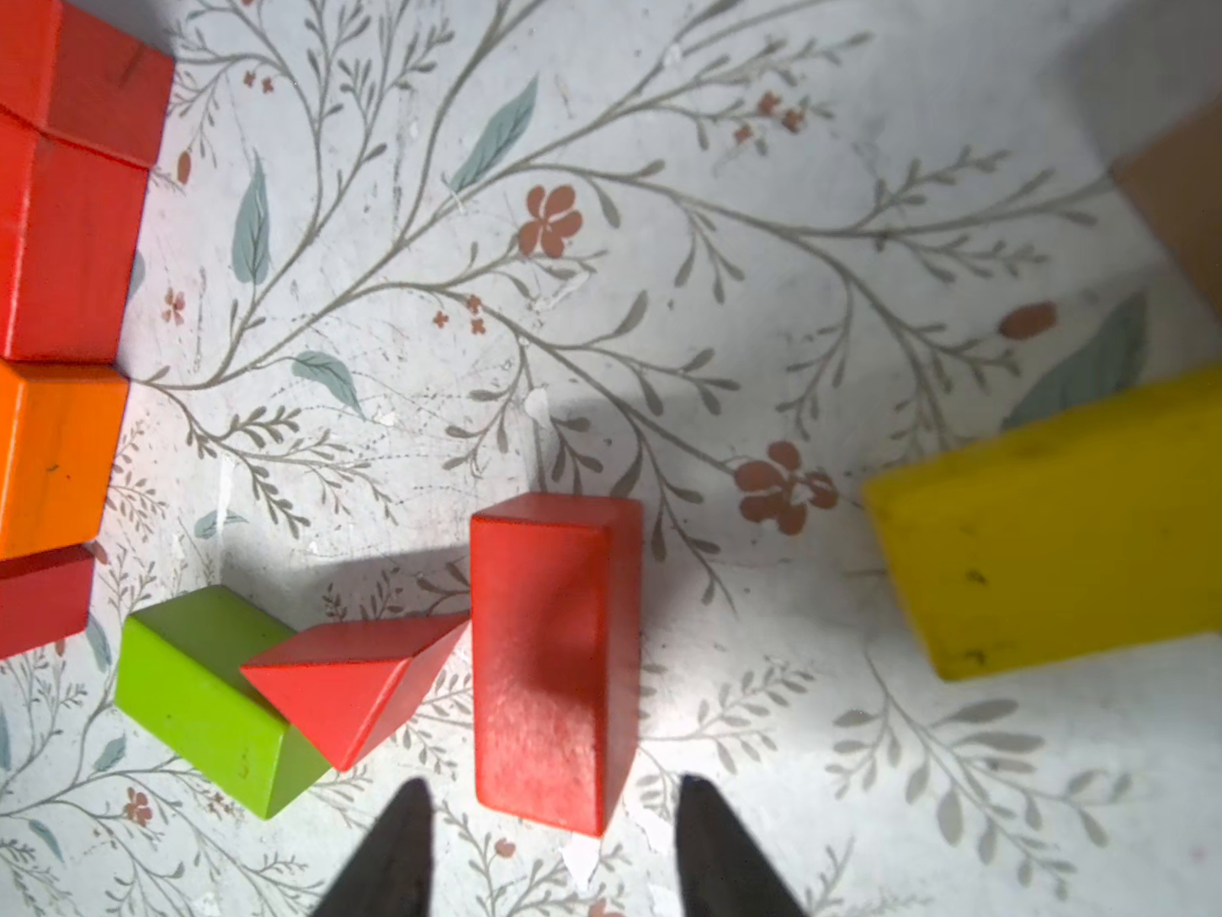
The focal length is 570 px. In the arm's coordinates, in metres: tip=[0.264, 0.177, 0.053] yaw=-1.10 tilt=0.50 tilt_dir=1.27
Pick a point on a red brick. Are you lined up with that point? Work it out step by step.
Red brick: at (550, 659)
Going straight down, the gripper lands at: (596, 760)
Error right in the picture ~ -0.010 m
Error up in the picture ~ 0.018 m
Picture right, in the arm's axes = (cos(yaw), sin(yaw)) = (cos(-1.10), sin(-1.10)) = (0.454, -0.891)
Picture up, in the arm's axes = (-sin(yaw), cos(yaw)) = (0.891, 0.454)
Move = error right * picture right + error up * picture up = -0.010 * (0.454, -0.891) + 0.018 * (0.891, 0.454) = (0.011, 0.017) m
Goal = tip + move = (0.264, 0.177) + (0.011, 0.017) = (0.275, 0.194) m
Length of the move = sqrt(0.011**2 + 0.017**2) = 0.02025 m
Lined up (within 0.02 m)? 0.02025 >= 0.02, so no
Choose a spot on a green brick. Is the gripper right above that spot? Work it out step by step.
Green brick: at (200, 694)
Going straight down, the gripper lands at: (596, 760)
Error right in the picture ~ -0.110 m
Error up in the picture ~ -0.007 m (measured in the arm's xy plane; from this camera angle, the point appears above the landing spot)
Picture right, in the arm's axes = (cos(yaw), sin(yaw)) = (cos(-1.10), sin(-1.10)) = (0.454, -0.891)
Picture up, in the arm's axes = (-sin(yaw), cos(yaw)) = (0.891, 0.454)
Move = error right * picture right + error up * picture up = -0.110 * (0.454, -0.891) + (-0.007) * (0.891, 0.454) = (-0.056, 0.095) m
Goal = tip + move = (0.264, 0.177) + (-0.056, 0.095) = (0.208, 0.272) m
Length of the move = sqrt((-0.056)**2 + 0.095**2) = 0.110 m
Lined up (within 0.02 m)? 0.110 >= 0.02, so no
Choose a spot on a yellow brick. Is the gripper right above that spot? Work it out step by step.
Yellow brick: at (1126, 501)
Going straight down, the gripper lands at: (596, 760)
Error right in the picture ~ 0.076 m
Error up in the picture ~ 0.052 m
Picture right, in the arm's axes = (cos(yaw), sin(yaw)) = (cos(-1.10), sin(-1.10)) = (0.454, -0.891)
Picture up, in the arm's axes = (-sin(yaw), cos(yaw)) = (0.891, 0.454)
Move = error right * picture right + error up * picture up = 0.076 * (0.454, -0.891) + 0.052 * (0.891, 0.454) = (0.081, -0.044) m
Goal = tip + move = (0.264, 0.177) + (0.081, -0.044) = (0.345, 0.133) m
Length of the move = sqrt(0.081**2 + (-0.044)**2) = 0.092 m
Lined up (within 0.02 m)? 0.092 >= 0.02, so no
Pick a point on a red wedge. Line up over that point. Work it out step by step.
Red wedge: at (348, 687)
Going straight down, the gripper lands at: (596, 760)
Error right in the picture ~ -0.062 m
Error up in the picture ~ 0.002 m
Picture right, in the arm's axes = (cos(yaw), sin(yaw)) = (cos(-1.10), sin(-1.10)) = (0.454, -0.891)
Picture up, in the arm's axes = (-sin(yaw), cos(yaw)) = (0.891, 0.454)
Move = error right * picture right + error up * picture up = -0.062 * (0.454, -0.891) + 0.002 * (0.891, 0.454) = (-0.026, 0.056) m
Goal = tip + move = (0.264, 0.177) + (-0.026, 0.056) = (0.238, 0.233) m
Length of the move = sqrt((-0.026)**2 + 0.056**2) = 0.062 m
Lined up before the move (within 0.02 m)? 0.062 >= 0.02, so no
